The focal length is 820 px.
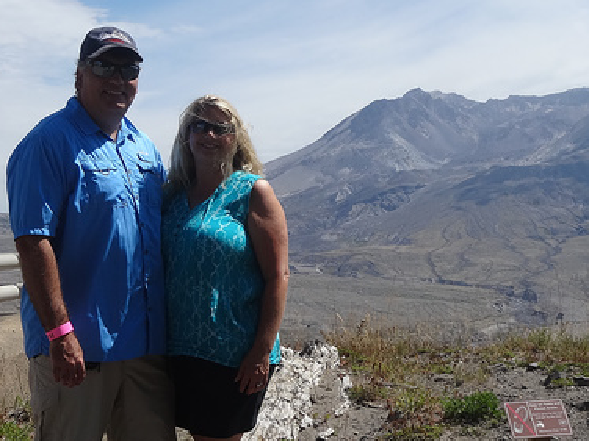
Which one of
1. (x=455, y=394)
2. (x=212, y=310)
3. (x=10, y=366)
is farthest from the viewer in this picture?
(x=455, y=394)

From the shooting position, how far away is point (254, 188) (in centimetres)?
295

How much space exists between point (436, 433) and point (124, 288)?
4.05 meters

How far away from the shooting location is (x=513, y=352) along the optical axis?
31.2 ft

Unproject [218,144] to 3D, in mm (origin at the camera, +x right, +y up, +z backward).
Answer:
(-276, 276, -2996)

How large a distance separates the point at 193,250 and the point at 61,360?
567 mm

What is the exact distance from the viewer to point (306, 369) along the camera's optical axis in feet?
26.6

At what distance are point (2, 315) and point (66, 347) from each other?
4.31 m

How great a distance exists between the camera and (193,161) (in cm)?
310

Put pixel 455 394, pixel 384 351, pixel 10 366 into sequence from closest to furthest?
1. pixel 10 366
2. pixel 455 394
3. pixel 384 351

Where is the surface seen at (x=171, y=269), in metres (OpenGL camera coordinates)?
(-0.44, -0.18, -2.92)

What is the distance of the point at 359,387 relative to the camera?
7839mm

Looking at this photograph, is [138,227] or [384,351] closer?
[138,227]

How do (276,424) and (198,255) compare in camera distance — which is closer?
(198,255)

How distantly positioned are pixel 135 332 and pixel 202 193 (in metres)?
0.57

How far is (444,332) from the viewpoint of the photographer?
1264cm

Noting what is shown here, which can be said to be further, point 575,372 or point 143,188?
point 575,372

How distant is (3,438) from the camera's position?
16.3 ft

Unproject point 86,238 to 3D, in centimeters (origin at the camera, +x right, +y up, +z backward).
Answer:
(-71, -6, -280)

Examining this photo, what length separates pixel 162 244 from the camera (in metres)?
3.01

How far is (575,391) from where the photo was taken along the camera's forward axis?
723 centimetres

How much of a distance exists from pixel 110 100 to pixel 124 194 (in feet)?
1.18

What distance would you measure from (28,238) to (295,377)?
5.22 m
